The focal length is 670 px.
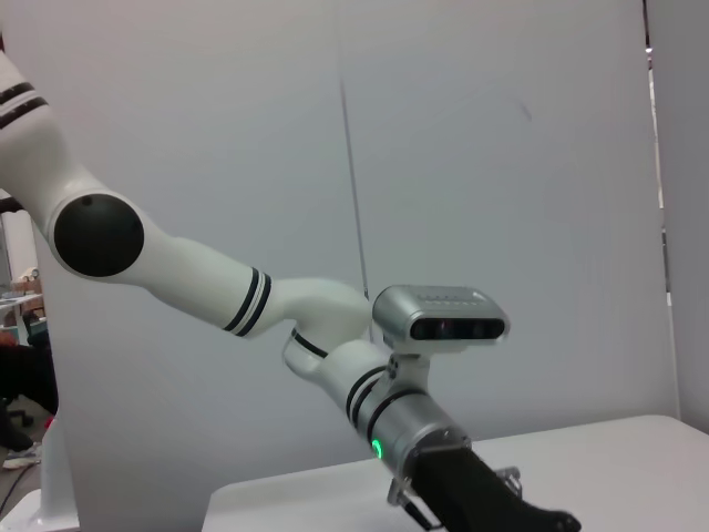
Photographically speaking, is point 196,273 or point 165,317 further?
point 165,317

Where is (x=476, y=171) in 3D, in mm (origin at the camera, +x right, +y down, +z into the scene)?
(146, -122, 852)

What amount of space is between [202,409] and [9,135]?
1.528ft

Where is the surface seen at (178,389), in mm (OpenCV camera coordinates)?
(-224, 149, 824)

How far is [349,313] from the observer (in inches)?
22.70

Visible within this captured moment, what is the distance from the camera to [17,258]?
538.0 centimetres

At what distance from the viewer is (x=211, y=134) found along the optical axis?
0.80 metres

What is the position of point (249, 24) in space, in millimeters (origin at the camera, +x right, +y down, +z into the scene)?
(-132, -285, 794)

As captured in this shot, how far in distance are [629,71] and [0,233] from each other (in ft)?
17.63

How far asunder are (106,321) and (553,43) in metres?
0.65

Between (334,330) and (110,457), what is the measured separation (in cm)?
41.4

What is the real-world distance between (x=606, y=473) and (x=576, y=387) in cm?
17.6

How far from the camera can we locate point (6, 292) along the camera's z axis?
5.23 meters

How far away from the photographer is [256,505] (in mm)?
750

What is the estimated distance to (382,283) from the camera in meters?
0.85

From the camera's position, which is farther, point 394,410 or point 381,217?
point 381,217

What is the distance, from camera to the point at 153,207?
0.80 meters

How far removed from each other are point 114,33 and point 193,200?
0.21 m

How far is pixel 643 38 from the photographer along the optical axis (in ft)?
2.82

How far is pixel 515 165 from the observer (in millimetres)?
858
